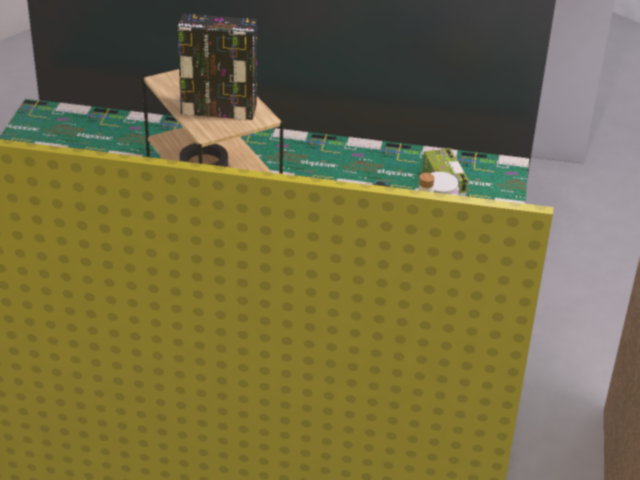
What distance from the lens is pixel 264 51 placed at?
3.241 m

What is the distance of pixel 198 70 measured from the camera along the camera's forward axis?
2.620m

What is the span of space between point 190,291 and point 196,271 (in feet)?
0.169

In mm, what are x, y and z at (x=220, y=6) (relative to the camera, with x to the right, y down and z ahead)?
(-247, -581, 3184)

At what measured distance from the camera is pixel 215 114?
8.793 feet

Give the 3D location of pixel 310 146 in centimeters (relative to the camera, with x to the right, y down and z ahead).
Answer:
(-2.4, -23.2, 317.7)

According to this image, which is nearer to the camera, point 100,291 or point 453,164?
point 100,291

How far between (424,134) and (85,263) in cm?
121.3

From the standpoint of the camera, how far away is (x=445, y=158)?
3.022 metres

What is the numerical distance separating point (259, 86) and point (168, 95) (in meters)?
0.589

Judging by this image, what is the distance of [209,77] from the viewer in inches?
103.42

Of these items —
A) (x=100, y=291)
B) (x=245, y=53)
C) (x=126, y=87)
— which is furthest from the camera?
(x=126, y=87)

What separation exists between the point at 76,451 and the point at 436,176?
0.977 m

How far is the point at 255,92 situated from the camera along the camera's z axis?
8.795ft

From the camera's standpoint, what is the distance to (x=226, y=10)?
3.188 metres

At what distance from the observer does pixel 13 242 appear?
7.783 feet

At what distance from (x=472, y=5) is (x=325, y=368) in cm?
108.7

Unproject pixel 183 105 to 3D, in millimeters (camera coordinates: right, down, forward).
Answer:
(-285, -281, 2675)

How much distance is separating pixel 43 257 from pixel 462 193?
1.044 metres

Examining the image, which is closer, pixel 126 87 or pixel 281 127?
pixel 281 127

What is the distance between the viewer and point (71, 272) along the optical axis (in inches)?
94.22

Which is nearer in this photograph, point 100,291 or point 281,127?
point 100,291

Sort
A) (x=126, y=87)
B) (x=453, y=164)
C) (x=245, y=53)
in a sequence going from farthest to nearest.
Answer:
1. (x=126, y=87)
2. (x=453, y=164)
3. (x=245, y=53)
